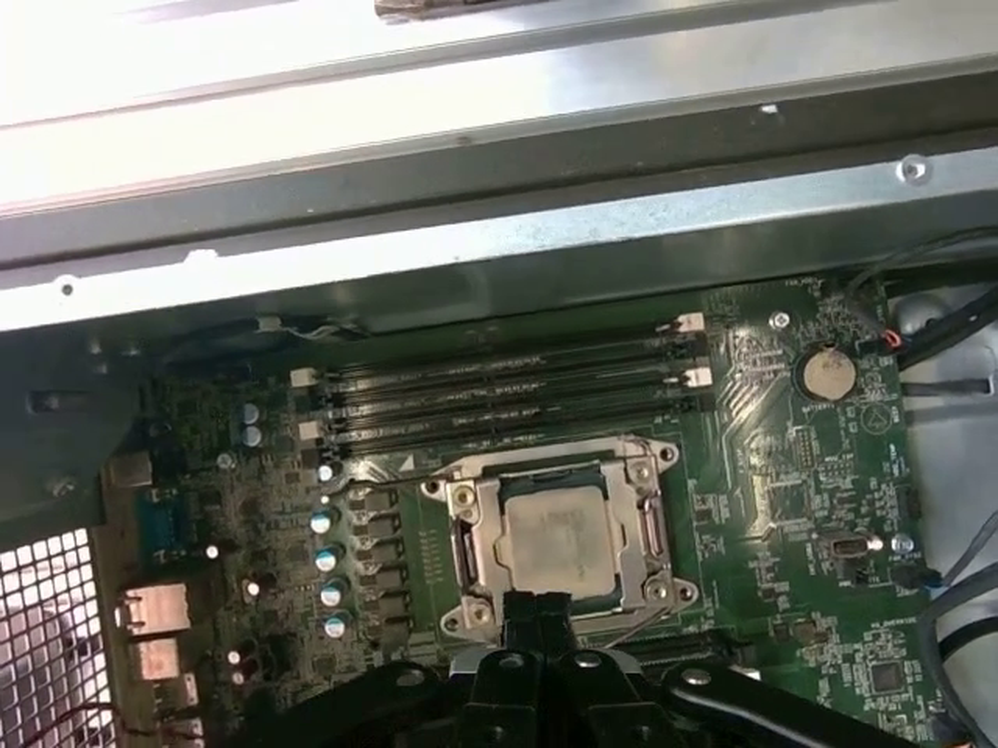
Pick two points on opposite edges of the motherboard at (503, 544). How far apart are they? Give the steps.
Actual size ≈ 29.2 cm
Opposite edges: (157, 578), (918, 504)
Apparent size = sqrt((918 - 157)^2 + (578 - 504)^2) = 765 px
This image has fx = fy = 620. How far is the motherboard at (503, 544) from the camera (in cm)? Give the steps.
Depth = focal length * actual size / apparent size = 620 * 29.2 / 765 = 23.7 cm
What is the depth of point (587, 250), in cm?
10.2
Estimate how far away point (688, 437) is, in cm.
24.5
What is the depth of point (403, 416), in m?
0.247
